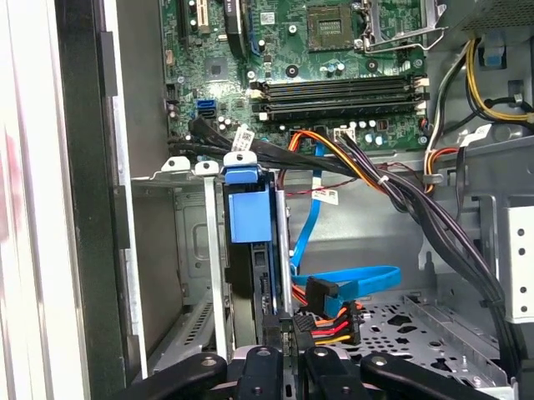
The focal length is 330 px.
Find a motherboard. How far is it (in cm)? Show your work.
Location: (280, 67)
Endpoints: (164, 75), (424, 75)
Span in the image = 424 - 164 = 260 px
True span ≈ 24.0 cm
Distance = focal length * true span / span in the image = 330 * 24.0 / 260 = 30.5 cm
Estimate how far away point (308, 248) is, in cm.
33.2
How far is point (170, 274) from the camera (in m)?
0.290
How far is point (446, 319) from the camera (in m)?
0.285
